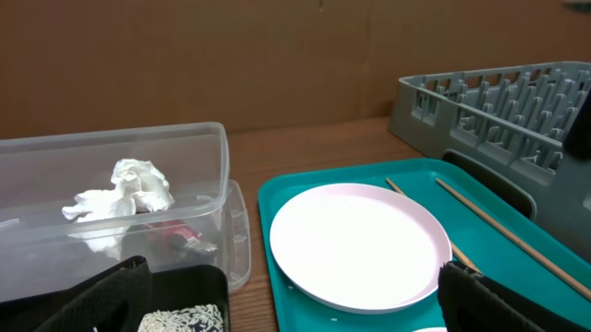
**What advance is still needed to bring the fingertips level with the plate at (362, 247)? Round it.**
18 centimeters

**Sideways distance, fingertips to the plate at (362, 247)? Round it.**
7 centimeters to the right

